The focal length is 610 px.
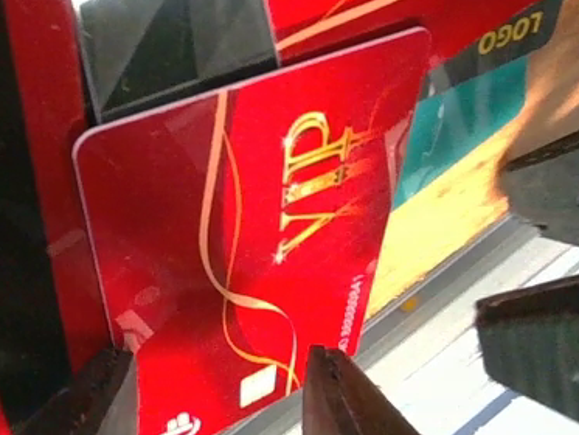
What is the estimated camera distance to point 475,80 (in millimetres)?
108

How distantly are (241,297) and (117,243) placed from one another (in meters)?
0.030

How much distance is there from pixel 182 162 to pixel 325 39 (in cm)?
2.5

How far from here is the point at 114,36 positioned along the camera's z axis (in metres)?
0.061

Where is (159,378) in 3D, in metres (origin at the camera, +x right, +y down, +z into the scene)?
(-0.022, 0.027, 0.104)

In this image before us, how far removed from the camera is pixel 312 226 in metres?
0.103

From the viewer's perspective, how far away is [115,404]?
0.276 ft

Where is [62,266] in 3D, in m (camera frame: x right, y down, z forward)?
(-0.029, 0.006, 0.077)

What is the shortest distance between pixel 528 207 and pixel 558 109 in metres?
0.022

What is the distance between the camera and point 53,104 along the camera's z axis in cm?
6.2

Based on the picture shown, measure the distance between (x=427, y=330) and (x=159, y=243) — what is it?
0.357 ft

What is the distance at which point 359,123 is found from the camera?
9.4cm

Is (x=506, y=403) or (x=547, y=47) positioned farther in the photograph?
(x=506, y=403)

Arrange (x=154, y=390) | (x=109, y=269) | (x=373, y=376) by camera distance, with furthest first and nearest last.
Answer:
1. (x=373, y=376)
2. (x=154, y=390)
3. (x=109, y=269)

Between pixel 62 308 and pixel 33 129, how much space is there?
29mm

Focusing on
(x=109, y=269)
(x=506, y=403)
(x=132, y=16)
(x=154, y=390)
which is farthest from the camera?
(x=506, y=403)

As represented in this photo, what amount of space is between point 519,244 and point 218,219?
0.375ft

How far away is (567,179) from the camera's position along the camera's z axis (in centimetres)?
13.2

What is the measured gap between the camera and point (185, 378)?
109 millimetres

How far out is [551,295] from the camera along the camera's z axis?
97 millimetres

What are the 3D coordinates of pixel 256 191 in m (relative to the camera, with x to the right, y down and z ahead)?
(-0.005, -0.004, 0.090)

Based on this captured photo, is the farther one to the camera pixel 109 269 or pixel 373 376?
pixel 373 376

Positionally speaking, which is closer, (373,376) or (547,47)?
(547,47)
